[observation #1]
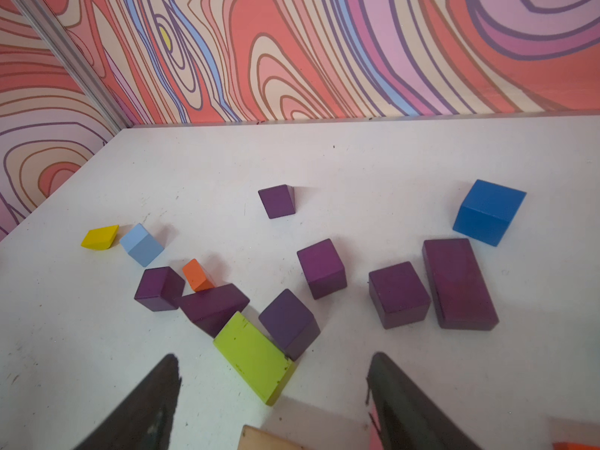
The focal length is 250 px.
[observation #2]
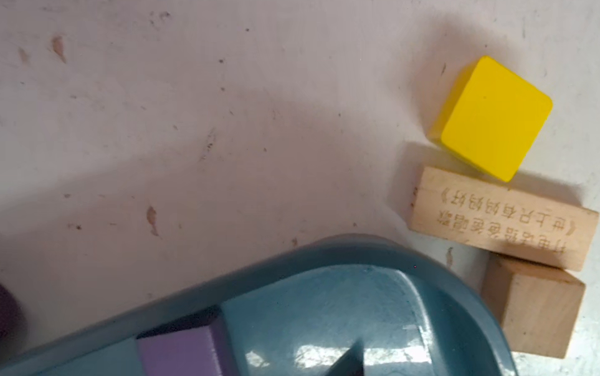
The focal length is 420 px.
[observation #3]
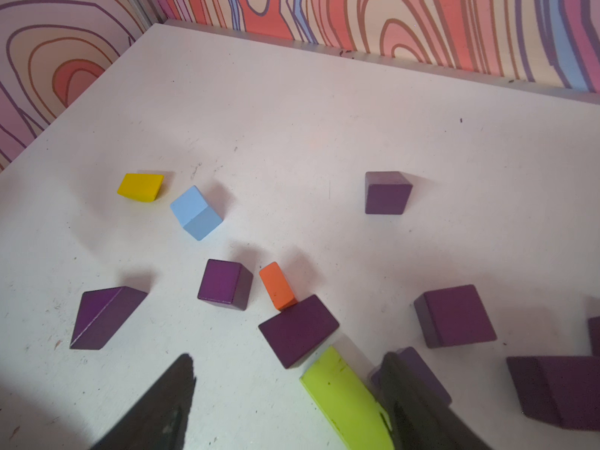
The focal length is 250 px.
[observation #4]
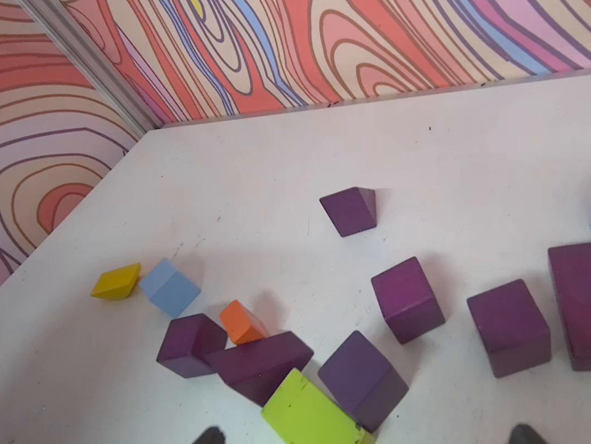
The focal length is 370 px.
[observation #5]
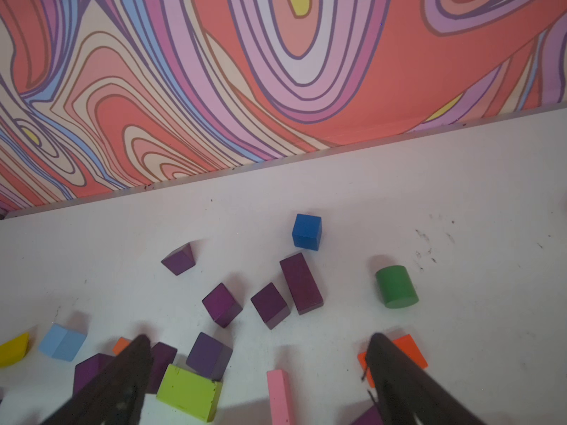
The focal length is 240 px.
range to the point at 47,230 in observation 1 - 37.7 centimeters.
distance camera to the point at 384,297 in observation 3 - 19.4 centimeters.
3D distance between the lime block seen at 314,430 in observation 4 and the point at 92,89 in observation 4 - 68.4 centimeters.
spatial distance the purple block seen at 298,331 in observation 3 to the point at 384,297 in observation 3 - 7.1 centimeters.
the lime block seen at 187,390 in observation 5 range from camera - 22.8 centimeters.
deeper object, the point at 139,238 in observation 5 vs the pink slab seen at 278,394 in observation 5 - The point at 139,238 in observation 5.
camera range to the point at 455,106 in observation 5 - 39.9 centimeters.
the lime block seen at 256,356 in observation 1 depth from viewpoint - 18.2 centimeters.
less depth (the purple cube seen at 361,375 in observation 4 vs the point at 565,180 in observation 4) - The purple cube seen at 361,375 in observation 4.
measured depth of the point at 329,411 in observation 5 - 21.9 centimeters.
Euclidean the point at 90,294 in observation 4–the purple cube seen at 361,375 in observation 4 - 32.4 centimeters.
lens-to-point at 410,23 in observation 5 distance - 31.5 centimeters.
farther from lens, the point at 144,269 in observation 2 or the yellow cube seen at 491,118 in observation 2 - The point at 144,269 in observation 2.
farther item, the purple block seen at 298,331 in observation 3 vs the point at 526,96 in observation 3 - The point at 526,96 in observation 3.
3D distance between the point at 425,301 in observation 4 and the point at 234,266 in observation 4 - 19.7 centimeters.
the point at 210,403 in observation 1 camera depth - 18.4 centimeters.
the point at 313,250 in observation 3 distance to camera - 21.9 centimeters.
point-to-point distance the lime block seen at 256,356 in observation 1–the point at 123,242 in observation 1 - 20.6 centimeters.
